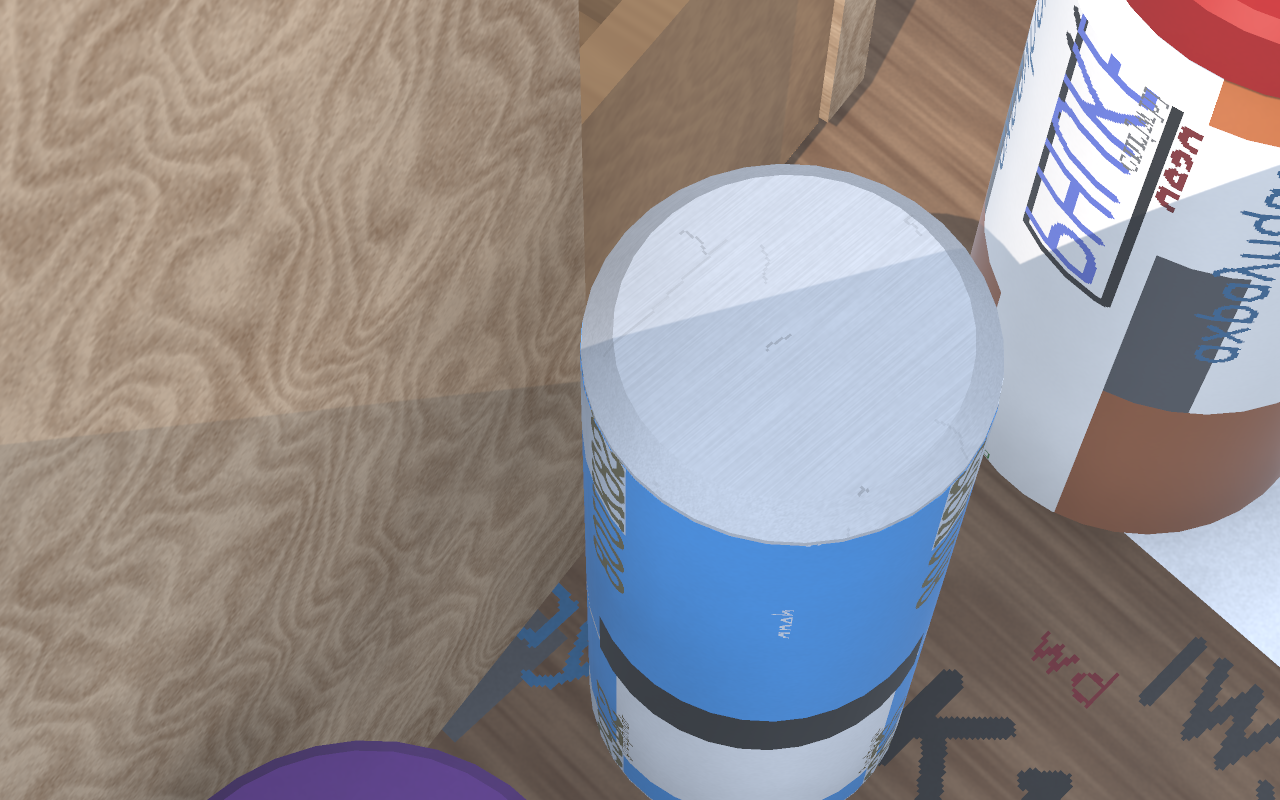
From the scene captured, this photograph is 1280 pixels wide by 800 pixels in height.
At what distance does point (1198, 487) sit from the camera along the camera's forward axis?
16.66 inches

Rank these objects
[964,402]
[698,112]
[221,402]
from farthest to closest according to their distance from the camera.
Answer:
[698,112]
[964,402]
[221,402]

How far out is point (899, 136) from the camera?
1.581ft

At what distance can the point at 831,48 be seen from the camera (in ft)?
1.477

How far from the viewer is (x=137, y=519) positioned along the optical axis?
272 millimetres

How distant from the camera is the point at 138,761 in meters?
0.314

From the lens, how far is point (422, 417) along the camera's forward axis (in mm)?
332

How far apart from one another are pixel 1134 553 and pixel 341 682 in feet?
0.501

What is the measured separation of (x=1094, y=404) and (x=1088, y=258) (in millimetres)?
39

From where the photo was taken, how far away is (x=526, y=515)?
1.314ft

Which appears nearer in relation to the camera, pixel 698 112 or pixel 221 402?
pixel 221 402

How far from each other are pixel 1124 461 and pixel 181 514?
0.187m

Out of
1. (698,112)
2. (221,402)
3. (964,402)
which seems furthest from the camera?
(698,112)

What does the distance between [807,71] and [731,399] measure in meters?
0.152

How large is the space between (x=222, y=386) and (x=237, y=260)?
0.065ft

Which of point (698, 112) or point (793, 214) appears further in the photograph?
point (698, 112)

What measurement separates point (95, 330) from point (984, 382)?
0.119m

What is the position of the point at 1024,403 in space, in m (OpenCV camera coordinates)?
(0.064, 0.001, 0.419)

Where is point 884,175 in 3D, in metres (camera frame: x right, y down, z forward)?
(0.046, -0.042, 0.478)

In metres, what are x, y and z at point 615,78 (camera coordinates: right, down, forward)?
(-0.004, -0.047, 0.367)

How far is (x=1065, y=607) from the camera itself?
1.447ft

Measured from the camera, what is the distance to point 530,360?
1.172ft
